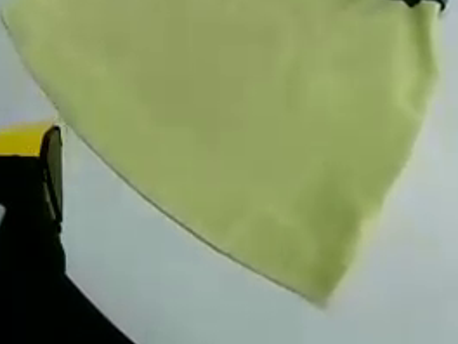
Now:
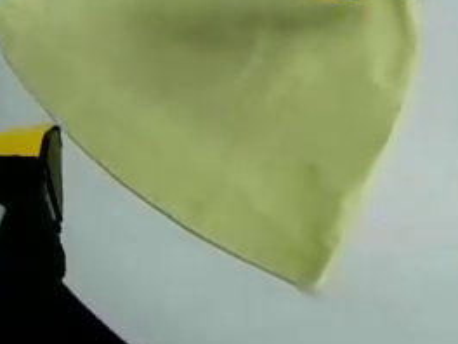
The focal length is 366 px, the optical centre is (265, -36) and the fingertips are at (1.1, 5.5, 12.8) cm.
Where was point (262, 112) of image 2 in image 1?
[283, 128]
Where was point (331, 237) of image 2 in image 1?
[346, 255]
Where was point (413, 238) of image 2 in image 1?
[422, 257]
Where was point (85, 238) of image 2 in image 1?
[102, 248]
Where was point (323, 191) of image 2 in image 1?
[339, 211]
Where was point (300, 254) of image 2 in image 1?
[315, 270]
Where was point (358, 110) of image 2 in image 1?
[377, 131]
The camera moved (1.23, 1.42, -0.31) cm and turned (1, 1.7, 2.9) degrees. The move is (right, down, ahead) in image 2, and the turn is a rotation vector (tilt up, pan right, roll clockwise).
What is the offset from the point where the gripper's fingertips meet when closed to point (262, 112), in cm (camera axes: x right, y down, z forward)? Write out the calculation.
Same point in image 1: (283, 128)
Lens distortion: too large to triangulate
Estimated depth ≈ 21.5 cm
Right of the camera ≈ -0.2 cm
Down from the camera ≈ 9.2 cm
Offset = (right, down, depth) - fingertips = (-0.2, 9.2, 21.5) - (1.1, 5.5, 12.8) = (-1.3, 3.7, 8.7) cm
Would the fingertips close on that exact spot? no
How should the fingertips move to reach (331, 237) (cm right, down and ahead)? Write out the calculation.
Same point in image 1: (346, 255)
Lens distortion: too large to triangulate
Estimated depth ≈ 15.1 cm
Right of the camera ≈ 3.4 cm
Down from the camera ≈ 14.3 cm
Offset = (right, down, depth) - fingertips = (3.4, 14.3, 15.1) - (1.1, 5.5, 12.8) = (2.3, 8.8, 2.3) cm
Would the fingertips close on that exact spot? no
